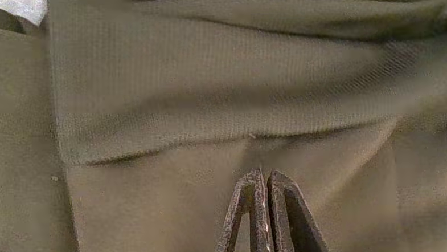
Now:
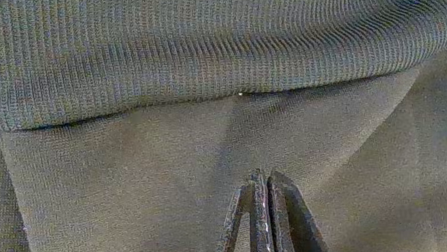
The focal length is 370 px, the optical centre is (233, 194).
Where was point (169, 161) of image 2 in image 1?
[193, 189]
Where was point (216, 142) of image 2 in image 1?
[231, 174]
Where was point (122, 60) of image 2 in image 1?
[162, 110]
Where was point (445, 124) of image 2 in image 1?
[419, 160]
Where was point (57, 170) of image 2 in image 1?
[107, 194]
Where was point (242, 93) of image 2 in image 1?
[254, 135]
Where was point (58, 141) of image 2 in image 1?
[109, 171]
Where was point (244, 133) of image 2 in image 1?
[254, 167]
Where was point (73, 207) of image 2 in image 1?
[117, 224]
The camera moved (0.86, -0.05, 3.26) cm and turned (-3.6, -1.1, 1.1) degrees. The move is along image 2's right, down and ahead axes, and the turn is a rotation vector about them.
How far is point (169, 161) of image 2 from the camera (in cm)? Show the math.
In image 1: (193, 189)
Lens distortion: small
Without the rotation = (193, 189) rotated by (3.6, 1.1, -1.1) degrees = (200, 166)
Disparity in x = 200 − 169 = 31 px
Pixels from centre = 200 − 233 = -33 px
Depth = (focal length × move right − pixels from centre × move ahead) ÷ disparity = (370 × 0.86 − (-33) × 3.26) ÷ 31 = (318.2 − (-107.58)) ÷ 31 = 425.78 ÷ 31 = 13.7 cm
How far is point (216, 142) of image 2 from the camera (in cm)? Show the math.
In image 1: (231, 174)
Lens distortion: small
Without the rotation = (231, 174) rotated by (3.6, 1.1, -1.1) degrees = (238, 151)
Disparity in x = 238 − 216 = 22 px
Pixels from centre = 238 − 233 = 5 px
Depth = (focal length × move right − pixels from centre × move ahead) ÷ disparity = (370 × 0.86 − 5 × 3.26) ÷ 22 = (318.2 − 16.3) ÷ 22 = 301.9 ÷ 22 = 13.7 cm
